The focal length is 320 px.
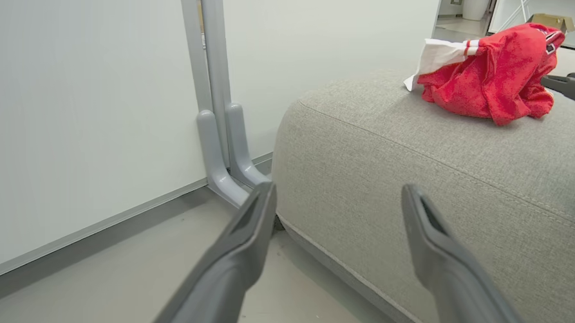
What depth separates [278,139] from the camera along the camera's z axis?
1.830 ft

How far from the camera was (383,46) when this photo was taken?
1.09 meters

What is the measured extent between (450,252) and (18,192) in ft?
2.22

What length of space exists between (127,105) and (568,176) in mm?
682

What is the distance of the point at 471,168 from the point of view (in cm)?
33.1

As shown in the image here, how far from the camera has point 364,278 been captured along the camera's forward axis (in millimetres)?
460

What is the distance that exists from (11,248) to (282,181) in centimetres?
48.3

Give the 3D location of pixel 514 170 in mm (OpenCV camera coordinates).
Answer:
(245, 8, 310)

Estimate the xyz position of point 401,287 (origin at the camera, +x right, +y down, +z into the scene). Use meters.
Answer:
(0.157, 0.173, 0.402)

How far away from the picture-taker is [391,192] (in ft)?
1.25

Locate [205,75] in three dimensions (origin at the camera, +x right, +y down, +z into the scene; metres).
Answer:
(-0.168, -0.178, 0.710)

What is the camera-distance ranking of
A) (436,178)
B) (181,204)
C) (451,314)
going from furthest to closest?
(181,204)
(436,178)
(451,314)

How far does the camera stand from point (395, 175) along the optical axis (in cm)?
38.1

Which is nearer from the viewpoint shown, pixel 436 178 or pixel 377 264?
pixel 436 178

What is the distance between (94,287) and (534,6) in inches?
193.97

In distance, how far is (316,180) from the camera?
0.48m

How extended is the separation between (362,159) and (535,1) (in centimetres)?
465.0

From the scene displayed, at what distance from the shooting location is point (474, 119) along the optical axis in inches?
15.10

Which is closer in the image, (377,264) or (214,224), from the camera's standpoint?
(377,264)

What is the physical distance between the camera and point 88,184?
2.042 feet

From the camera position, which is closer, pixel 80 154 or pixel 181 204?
pixel 80 154

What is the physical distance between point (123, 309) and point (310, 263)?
357 mm

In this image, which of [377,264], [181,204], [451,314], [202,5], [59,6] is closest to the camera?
[451,314]
